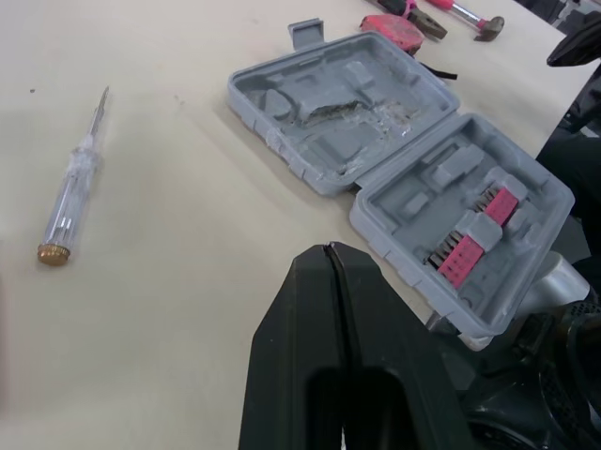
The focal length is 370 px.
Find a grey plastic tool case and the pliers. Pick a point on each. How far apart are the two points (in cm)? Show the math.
Grey plastic tool case: at (347, 108), depth ~ 30.0 cm
Pliers: at (424, 27), depth ~ 44.9 cm
Gap in the image plane ~ 19.0 cm
Depth gap = 44.9 - 30.0 = 14.9 cm
Distance = sqrt(gap in the image plane**2 + depth gap**2) = sqrt(19.0**2 + 14.9**2) = 24.1 cm
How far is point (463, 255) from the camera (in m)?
0.242
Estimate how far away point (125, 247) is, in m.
0.194
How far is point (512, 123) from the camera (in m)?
0.404
